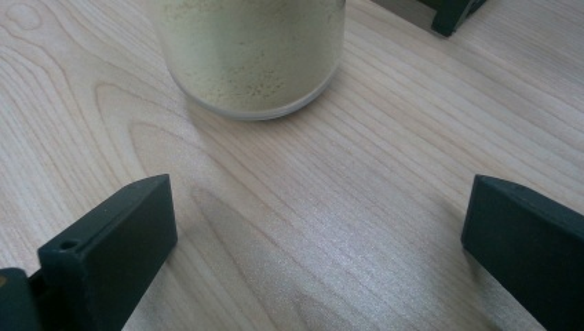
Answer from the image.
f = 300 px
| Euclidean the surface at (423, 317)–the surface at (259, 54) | 9.4 cm |
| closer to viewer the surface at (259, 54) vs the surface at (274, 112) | The surface at (259, 54) |
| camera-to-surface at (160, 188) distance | 7.4 cm |
